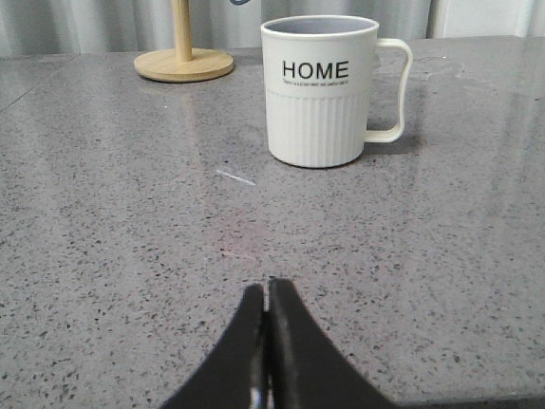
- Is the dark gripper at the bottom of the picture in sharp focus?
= No, the gripper at the bottom looks blurry.
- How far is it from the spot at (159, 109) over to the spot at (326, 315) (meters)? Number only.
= 0.325
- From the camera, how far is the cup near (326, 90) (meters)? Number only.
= 0.316
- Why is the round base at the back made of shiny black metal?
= It isn't; it's light tan and looks like wood.
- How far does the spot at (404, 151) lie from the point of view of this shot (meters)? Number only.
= 0.371
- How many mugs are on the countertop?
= Just one
